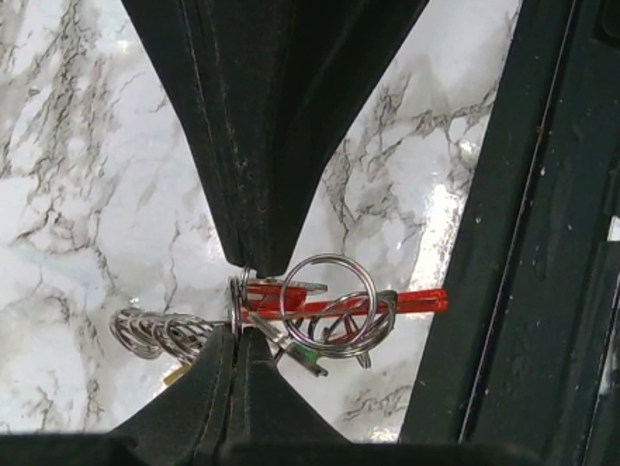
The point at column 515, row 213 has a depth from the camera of 35 cm.
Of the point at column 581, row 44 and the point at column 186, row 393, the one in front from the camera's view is the point at column 186, row 393.
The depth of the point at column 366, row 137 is 35 cm.
